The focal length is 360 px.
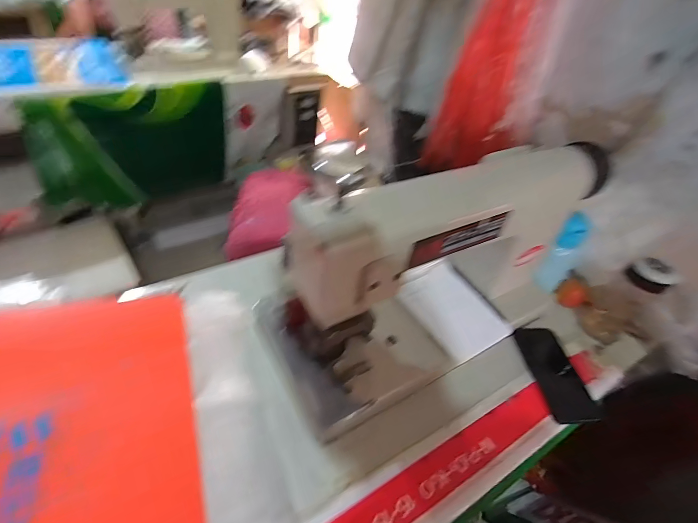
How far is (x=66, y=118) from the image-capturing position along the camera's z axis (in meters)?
1.194

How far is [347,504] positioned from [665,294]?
0.563 metres

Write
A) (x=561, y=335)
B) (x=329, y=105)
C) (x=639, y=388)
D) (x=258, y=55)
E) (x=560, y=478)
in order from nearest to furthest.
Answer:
(x=561, y=335) → (x=639, y=388) → (x=560, y=478) → (x=258, y=55) → (x=329, y=105)

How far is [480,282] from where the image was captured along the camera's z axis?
2.070ft

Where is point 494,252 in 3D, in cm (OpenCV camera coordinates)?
(23.8, -1.4, 59.2)

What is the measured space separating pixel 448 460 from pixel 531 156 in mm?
517

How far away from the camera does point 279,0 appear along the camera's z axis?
1.510 meters

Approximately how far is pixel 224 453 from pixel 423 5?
54.34 inches

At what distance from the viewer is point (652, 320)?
0.617m

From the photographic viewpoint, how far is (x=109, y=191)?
150.5 cm

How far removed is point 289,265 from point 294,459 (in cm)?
25.2

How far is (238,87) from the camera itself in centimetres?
145.2

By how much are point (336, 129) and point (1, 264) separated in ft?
4.847

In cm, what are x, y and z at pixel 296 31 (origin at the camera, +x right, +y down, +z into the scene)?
(-22.1, -98.0, 154.0)

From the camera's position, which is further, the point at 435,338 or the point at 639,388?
the point at 639,388

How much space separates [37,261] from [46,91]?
55.6cm

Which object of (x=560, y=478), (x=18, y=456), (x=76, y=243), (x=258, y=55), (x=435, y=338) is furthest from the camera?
(x=258, y=55)

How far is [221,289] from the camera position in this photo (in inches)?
24.88

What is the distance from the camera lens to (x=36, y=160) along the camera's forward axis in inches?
51.57

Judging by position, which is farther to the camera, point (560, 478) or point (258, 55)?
point (258, 55)

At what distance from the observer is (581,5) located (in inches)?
33.90

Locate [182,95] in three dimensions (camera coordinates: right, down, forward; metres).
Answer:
(-0.614, -0.612, 1.333)
